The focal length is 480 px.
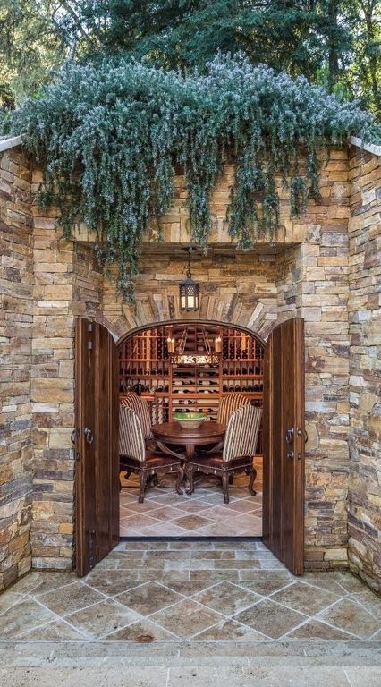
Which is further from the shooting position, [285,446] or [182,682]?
[285,446]

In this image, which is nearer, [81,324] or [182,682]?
[182,682]

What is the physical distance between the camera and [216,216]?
369 centimetres

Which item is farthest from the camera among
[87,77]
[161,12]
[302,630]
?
[161,12]

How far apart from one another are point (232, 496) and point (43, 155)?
162 inches

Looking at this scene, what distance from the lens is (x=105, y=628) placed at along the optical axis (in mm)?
2910

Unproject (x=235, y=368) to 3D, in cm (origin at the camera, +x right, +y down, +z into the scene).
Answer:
(72, 41, 765)

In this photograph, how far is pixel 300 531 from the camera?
351 cm

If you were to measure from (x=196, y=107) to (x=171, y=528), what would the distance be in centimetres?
361

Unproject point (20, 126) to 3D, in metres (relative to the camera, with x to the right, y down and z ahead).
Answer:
(-1.24, -1.57, 3.47)

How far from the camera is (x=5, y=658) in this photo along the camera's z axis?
2.62m

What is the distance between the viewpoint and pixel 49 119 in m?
3.41

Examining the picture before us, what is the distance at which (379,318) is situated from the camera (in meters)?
3.34

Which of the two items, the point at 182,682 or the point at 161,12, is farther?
the point at 161,12

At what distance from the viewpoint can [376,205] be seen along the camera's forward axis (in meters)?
3.39

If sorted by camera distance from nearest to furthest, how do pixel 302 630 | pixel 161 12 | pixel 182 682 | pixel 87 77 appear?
pixel 182 682, pixel 302 630, pixel 87 77, pixel 161 12

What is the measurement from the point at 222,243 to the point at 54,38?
13.7 ft

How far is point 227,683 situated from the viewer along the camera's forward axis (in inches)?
96.0

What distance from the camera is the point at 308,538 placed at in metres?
3.73

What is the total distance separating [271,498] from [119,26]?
5.49m

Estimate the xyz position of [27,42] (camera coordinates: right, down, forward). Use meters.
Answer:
(-2.01, -3.71, 5.91)

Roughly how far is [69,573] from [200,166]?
3.24 meters

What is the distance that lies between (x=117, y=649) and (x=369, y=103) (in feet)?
17.7
